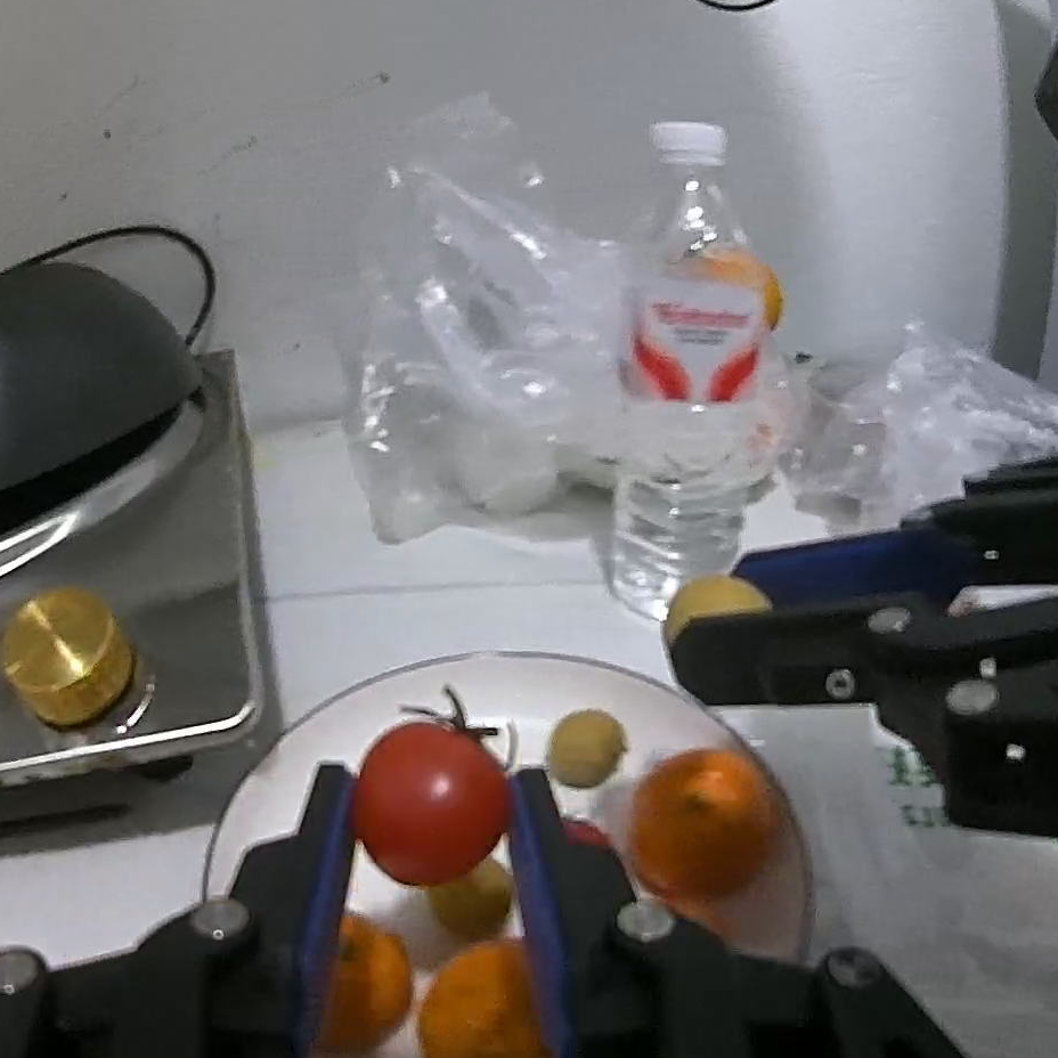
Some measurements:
Determine whether the red tomato at (428, 786) is narrower than 5 centimetres. Return a boolean. True
how far apart the orange at (478, 1023) and the red tomato at (428, 786)
Give it in centimeters. Approximately 6.8 centimetres.
Tell me the distance between the camera and the red tomato at (428, 786). Give it in centimeters. I'd say 11.0 centimetres.
